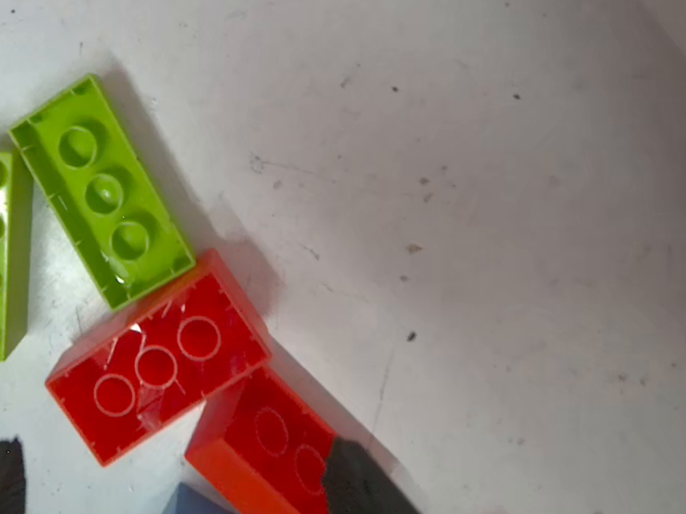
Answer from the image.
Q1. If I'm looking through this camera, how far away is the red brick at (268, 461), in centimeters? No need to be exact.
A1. 17 cm

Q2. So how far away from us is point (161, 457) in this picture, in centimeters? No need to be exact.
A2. 19 cm

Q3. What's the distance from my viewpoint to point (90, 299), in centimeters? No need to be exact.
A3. 17 cm

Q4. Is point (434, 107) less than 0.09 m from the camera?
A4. nope

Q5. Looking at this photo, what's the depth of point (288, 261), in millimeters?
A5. 182 mm

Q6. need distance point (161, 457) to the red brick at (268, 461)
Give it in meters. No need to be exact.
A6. 0.05 m

